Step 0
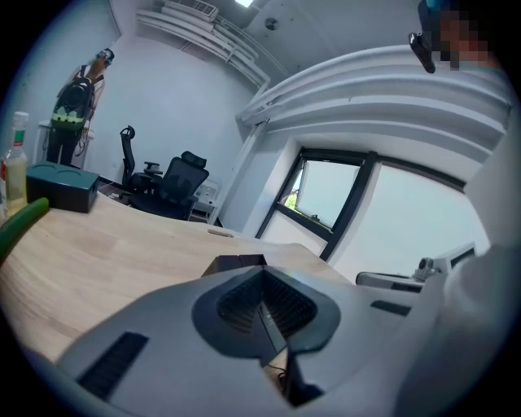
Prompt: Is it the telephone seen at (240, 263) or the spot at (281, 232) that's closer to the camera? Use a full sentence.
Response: Comparing how far the telephone seen at (240, 263) and the spot at (281, 232) are from the camera, the nearer is the telephone seen at (240, 263).

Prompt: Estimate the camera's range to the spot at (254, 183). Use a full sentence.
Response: Measured from the camera, the spot at (254, 183) is 1.66 m away.

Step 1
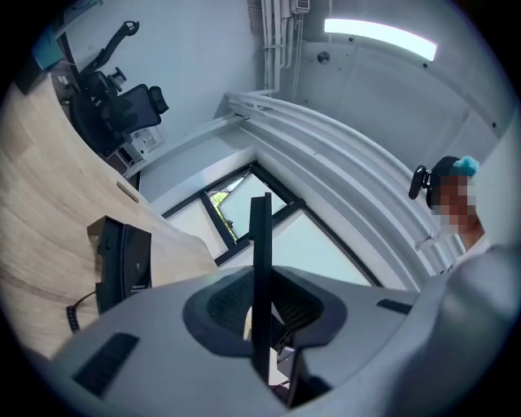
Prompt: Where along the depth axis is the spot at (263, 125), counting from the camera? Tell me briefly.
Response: The spot at (263, 125) is at a depth of 1.48 m.

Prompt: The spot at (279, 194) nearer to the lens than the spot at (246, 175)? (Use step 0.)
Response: yes

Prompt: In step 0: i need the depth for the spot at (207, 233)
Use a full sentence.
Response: The spot at (207, 233) appears at a camera distance of 0.43 m.

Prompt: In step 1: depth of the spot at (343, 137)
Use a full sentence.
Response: The distance from the camera to the spot at (343, 137) is 0.74 m.

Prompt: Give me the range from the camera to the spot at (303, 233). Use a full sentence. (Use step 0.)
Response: The spot at (303, 233) lies at roughly 1.23 m from the camera.

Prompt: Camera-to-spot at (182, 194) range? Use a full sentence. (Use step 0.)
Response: Along the camera's viewing axis, the spot at (182, 194) is 1.26 m out.

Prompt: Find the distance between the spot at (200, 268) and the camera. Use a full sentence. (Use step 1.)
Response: Looking through the camera, the spot at (200, 268) is about 0.55 m away.

